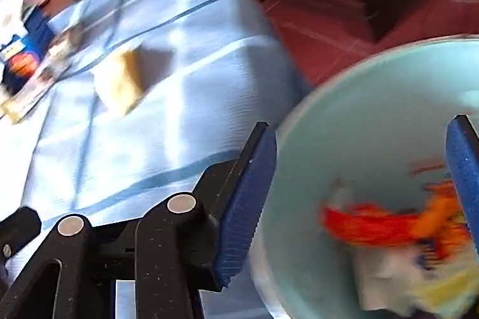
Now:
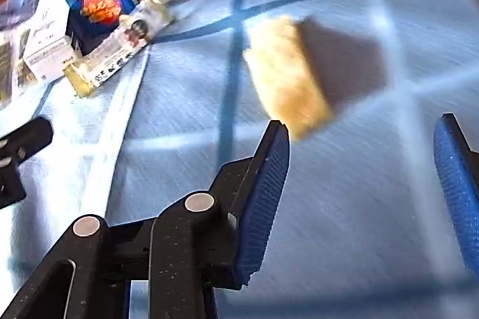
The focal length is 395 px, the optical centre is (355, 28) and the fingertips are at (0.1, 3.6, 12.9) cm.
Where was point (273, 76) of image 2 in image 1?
[109, 83]
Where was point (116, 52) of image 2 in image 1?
[33, 90]
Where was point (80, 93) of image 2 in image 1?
[13, 121]
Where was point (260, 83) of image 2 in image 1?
[102, 89]
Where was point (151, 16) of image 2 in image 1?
[55, 64]
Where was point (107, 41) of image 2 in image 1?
[27, 84]
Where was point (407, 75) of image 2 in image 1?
[184, 65]
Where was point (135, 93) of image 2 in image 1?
[45, 113]
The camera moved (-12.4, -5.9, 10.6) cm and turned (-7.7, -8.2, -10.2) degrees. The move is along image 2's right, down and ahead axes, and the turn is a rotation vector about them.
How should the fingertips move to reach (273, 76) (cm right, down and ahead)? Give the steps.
Same point in image 1: (109, 83)
Lens distortion: too large to triangulate
Depth ≈ 20.5 cm
Right of the camera = (x − centre x) × depth / focal length = (273 − 355) × 20.5 / 395 = -4.3 cm
Down from the camera = (y − centre y) × depth / focal length = (76 − 28) × 20.5 / 395 = 2.5 cm
From the fingertips = (right, down, depth) − fingertips = (-4.3, 2.5, 20.5) − (0.1, 3.6, 12.9) = (-4.4, -1.1, 7.6) cm
Between the fingers? no
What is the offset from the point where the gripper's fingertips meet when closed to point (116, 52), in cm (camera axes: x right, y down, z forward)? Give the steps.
Same point in image 1: (33, 90)
Lens distortion: large, but it has little effect on this depth
Corrected for the turn = (33, 90) rotated by (7.7, 8.2, 10.2) degrees = (118, -14)
Disparity in y = -14 − 52 = -66 px
Pixels from centre = -14 − 28 = -42 px
Depth = (focal length × move down − pixels from centre × move ahead) / disparity = (395 × (-5.9) − (-42) × 10.6) / (-66) = (-2330.5 − (-445.2)) / (-66) = -1885.3 / (-66) = 28.6 cm
Right of the camera ≈ -20.1 cm
Down from the camera ≈ 2.0 cm
From the fingertips = (right, down, depth) − fingertips = (-20.1, 2.0, 28.6) − (0.1, 3.6, 12.9) = (-20.2, -1.6, 15.7) cm
Between the fingers? no
